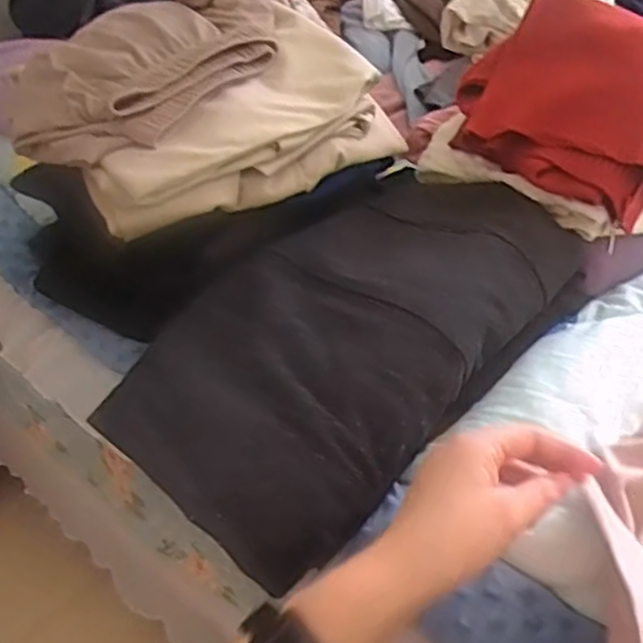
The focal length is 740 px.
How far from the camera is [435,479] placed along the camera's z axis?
41.5cm

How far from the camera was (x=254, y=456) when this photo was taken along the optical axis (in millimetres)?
492

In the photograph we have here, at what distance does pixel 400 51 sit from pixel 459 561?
0.786m

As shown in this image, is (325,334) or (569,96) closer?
(325,334)

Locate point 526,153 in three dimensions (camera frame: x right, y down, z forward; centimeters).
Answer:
(17.8, -14.7, 64.0)

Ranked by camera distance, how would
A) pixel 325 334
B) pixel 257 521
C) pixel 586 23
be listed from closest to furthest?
pixel 257 521
pixel 325 334
pixel 586 23

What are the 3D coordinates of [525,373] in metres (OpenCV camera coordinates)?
(0.165, 0.042, 0.598)

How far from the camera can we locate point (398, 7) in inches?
40.64

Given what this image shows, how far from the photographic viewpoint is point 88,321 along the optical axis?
0.719m

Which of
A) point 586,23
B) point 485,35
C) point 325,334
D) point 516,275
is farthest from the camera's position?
point 485,35

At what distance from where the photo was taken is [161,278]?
664 millimetres

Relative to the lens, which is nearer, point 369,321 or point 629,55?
point 369,321

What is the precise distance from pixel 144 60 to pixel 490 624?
0.472 meters

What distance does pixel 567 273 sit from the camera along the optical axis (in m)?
0.653

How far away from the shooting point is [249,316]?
0.557 meters

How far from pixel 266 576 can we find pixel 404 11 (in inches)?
32.76

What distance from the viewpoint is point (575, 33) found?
0.664m

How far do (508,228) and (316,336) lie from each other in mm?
213

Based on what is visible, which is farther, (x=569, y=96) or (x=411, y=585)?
(x=569, y=96)

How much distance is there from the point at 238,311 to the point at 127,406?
10.7cm

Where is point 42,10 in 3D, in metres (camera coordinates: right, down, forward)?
(-0.328, -0.366, 0.872)

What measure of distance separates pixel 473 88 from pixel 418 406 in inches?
14.09

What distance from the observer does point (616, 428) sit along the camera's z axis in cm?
54.5
